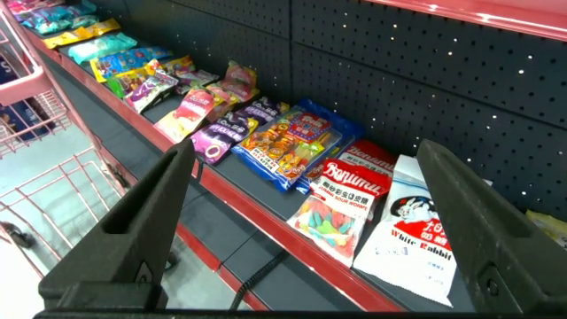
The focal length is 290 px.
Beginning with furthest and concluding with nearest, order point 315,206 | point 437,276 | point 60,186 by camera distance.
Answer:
point 60,186
point 315,206
point 437,276

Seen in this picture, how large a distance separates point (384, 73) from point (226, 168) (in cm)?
36.4

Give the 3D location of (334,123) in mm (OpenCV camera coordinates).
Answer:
(113, -84, 653)

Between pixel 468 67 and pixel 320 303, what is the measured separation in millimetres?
659

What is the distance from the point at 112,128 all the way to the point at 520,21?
1.503 meters

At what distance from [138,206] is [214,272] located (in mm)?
910

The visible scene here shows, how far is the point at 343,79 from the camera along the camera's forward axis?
0.626 m

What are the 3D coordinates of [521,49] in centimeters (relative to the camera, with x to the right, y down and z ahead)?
(33.0, -15.6, 40.6)

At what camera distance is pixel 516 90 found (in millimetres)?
436

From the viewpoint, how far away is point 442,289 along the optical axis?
415 millimetres

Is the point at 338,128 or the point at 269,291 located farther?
the point at 269,291

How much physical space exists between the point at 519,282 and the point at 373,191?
1.415 feet

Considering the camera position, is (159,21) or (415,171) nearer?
(415,171)

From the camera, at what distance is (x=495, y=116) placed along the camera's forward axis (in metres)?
0.474

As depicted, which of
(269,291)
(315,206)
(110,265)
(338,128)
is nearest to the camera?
(110,265)

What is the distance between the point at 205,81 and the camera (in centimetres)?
86.4

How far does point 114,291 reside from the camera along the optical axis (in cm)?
6.4

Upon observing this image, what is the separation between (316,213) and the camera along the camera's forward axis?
19.72 inches

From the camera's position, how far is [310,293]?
0.814 m

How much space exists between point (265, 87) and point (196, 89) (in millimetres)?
186

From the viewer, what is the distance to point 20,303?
3.070ft

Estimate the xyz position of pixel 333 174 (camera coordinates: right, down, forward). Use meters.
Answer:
(0.091, 0.024, 0.536)

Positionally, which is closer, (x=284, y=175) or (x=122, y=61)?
(x=284, y=175)
